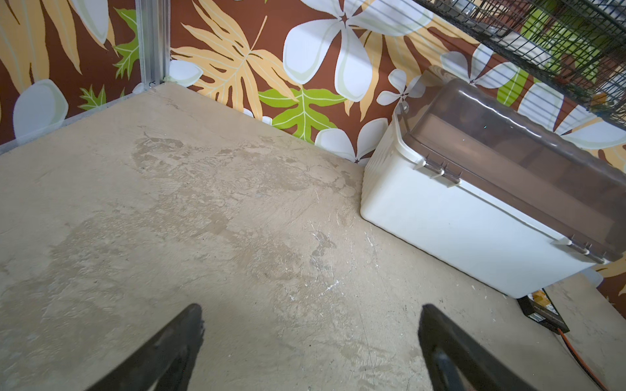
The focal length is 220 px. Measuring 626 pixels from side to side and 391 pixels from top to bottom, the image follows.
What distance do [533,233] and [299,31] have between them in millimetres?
477

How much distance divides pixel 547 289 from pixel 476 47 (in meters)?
0.480

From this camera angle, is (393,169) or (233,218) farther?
(393,169)

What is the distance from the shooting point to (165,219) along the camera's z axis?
0.238 meters

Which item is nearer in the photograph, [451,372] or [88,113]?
[451,372]

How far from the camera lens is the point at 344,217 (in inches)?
14.23

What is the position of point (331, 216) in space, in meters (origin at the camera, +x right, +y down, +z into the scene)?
(0.029, 0.031, 0.350)

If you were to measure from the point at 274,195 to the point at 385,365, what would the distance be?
234 millimetres

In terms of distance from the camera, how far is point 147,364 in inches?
2.53

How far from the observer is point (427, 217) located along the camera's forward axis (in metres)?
0.332

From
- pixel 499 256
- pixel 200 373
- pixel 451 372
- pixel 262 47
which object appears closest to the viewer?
pixel 451 372

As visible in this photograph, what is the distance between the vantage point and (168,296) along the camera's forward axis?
0.629 ft

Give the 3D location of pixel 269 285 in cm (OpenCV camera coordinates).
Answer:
(-4.6, 8.9, 23.4)

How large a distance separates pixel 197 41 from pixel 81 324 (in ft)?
1.530

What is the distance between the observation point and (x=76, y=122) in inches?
10.88

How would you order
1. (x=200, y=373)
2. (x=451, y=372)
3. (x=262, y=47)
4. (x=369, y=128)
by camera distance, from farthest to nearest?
(x=369, y=128)
(x=262, y=47)
(x=200, y=373)
(x=451, y=372)

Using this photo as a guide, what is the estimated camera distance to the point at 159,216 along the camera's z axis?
237 mm

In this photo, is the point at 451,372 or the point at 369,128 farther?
the point at 369,128

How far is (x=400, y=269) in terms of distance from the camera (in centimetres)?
33.1

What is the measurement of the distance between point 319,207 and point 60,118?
39.9cm

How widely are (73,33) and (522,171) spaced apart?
2.019 ft

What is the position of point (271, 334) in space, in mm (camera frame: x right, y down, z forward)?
(-38, 120, 204)

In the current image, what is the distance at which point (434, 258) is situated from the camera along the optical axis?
382mm
